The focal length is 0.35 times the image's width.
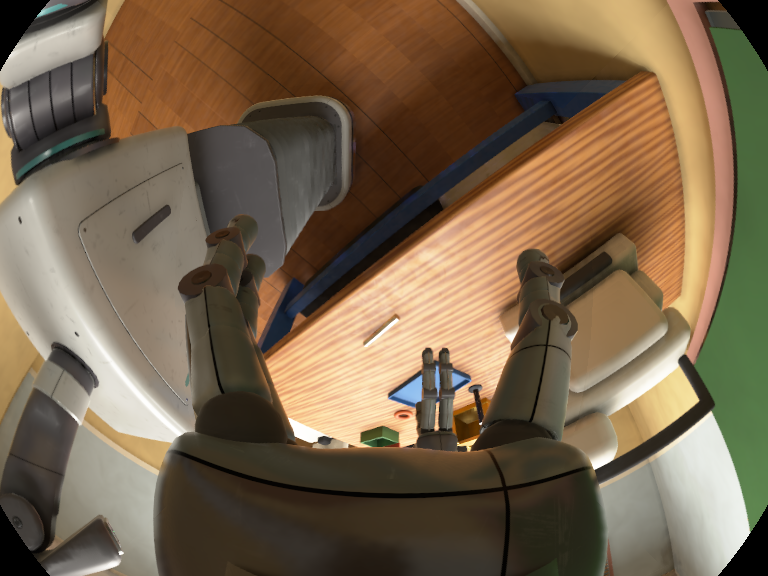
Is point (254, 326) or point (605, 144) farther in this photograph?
point (605, 144)

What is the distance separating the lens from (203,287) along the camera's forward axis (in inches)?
2.58

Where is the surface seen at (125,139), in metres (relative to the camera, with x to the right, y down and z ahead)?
(-0.254, -0.146, 0.141)

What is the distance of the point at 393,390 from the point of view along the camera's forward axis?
0.904 metres

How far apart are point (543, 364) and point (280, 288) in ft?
5.585

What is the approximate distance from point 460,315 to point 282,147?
584 millimetres

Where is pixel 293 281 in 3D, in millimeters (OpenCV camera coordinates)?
(-541, -39, 1526)

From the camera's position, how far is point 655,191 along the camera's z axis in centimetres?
42.2

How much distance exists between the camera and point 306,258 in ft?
4.842

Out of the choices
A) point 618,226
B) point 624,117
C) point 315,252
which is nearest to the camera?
point 624,117

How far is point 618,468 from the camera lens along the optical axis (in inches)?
11.84

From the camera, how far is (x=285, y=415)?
67 mm

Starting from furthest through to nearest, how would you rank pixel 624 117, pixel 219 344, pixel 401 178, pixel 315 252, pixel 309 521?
pixel 315 252
pixel 401 178
pixel 624 117
pixel 219 344
pixel 309 521

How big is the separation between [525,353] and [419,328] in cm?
66.4

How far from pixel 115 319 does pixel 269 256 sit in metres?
0.349

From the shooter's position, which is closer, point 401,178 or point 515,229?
point 515,229

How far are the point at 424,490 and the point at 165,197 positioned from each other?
0.353 metres

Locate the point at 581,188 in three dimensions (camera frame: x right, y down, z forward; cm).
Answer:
(45.1, -22.7, 46.0)

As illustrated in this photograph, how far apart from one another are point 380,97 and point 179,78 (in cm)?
111.8

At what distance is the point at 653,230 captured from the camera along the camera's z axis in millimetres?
491

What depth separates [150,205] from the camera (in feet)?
0.645

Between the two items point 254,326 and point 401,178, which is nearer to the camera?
point 254,326

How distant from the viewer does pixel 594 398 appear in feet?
1.286
